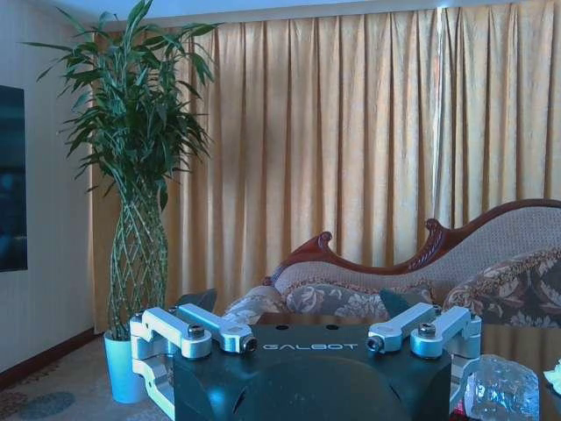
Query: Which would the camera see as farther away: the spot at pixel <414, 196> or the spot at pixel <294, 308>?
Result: The spot at pixel <414, 196>.
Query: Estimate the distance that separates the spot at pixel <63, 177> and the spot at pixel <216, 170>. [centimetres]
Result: 104 centimetres.
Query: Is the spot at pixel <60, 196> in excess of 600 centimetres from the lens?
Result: No.
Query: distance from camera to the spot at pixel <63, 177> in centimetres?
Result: 237 centimetres.
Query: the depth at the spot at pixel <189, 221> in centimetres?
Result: 255 centimetres.
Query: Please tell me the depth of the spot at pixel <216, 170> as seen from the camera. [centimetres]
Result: 252 centimetres.
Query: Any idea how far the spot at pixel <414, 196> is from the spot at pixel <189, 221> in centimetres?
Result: 159 centimetres.
